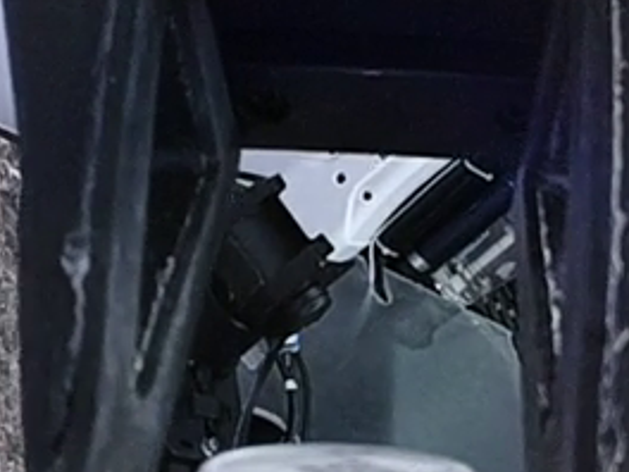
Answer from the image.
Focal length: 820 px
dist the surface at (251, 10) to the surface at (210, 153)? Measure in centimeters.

2.3 cm

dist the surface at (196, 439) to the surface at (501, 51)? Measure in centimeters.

44.5 cm

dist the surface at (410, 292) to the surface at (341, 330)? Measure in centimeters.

16.6 cm

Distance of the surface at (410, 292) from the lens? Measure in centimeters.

87.4 cm

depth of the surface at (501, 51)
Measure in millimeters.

120 mm

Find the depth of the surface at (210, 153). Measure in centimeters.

11.9 cm

